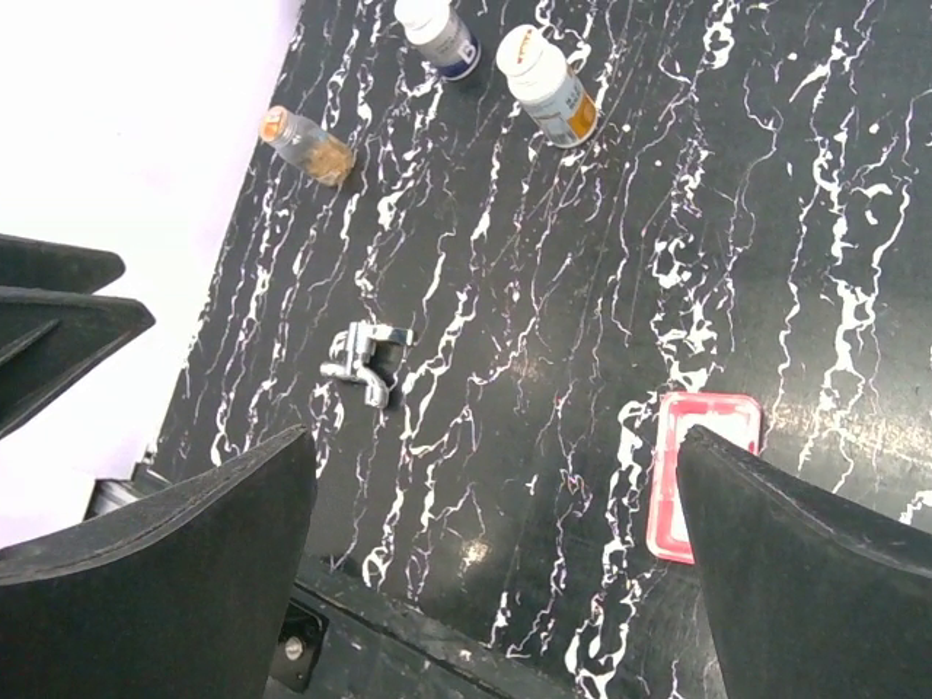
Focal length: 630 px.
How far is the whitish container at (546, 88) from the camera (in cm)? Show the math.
Physical size ≈ 4.7 cm
Edges: (521, 105), (570, 69)
Apparent size = √((570 − 521)² + (105 − 69)²) = 61 px
Distance from the camera = focal length × physical size / apparent size = 630 × 4.7 / 61 = 48.5 cm
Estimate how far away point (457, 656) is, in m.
0.509
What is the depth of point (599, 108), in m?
0.563
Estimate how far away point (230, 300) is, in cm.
75.7
